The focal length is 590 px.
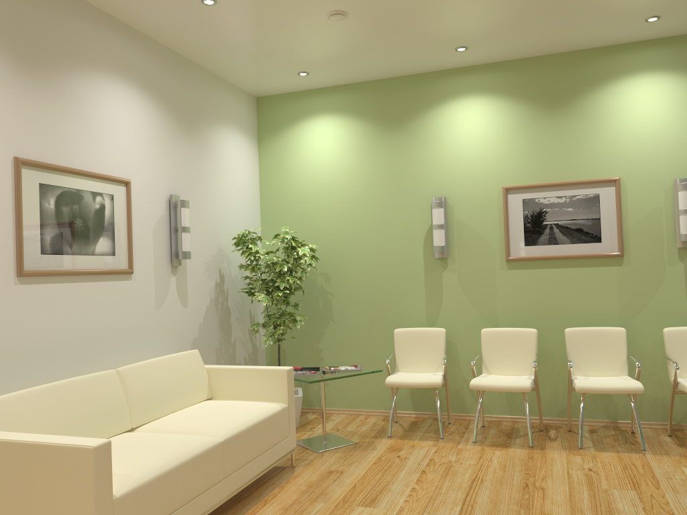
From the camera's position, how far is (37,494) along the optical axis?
2.62 meters

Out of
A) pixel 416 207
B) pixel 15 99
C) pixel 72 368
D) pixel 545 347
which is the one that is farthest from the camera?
pixel 416 207

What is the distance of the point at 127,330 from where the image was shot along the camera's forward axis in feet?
14.1

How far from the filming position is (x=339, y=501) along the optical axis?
3728 mm

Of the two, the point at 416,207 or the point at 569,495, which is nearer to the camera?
the point at 569,495

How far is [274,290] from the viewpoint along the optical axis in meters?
5.56

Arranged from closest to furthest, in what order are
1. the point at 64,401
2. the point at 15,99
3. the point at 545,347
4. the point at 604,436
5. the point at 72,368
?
the point at 64,401, the point at 15,99, the point at 72,368, the point at 604,436, the point at 545,347

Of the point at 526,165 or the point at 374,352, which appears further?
the point at 374,352

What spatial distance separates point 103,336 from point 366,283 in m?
2.68

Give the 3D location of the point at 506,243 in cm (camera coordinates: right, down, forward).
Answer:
(150, -13, 550)

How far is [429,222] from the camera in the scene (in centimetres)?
577

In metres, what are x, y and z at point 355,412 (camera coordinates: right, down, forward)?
(0.12, 1.56, 5.98)

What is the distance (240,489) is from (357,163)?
343 centimetres

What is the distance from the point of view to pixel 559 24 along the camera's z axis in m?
4.75

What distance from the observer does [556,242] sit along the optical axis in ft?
17.6

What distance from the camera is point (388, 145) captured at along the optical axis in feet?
19.4

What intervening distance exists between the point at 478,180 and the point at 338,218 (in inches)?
56.8

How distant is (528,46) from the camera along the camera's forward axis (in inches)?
205

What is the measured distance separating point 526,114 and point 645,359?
2.41 meters

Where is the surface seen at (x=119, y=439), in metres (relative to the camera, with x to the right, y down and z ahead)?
(-1.30, 1.06, 3.45)

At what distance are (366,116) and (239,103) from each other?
1.30 meters

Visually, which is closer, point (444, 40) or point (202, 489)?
point (202, 489)

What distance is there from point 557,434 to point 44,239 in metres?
4.22
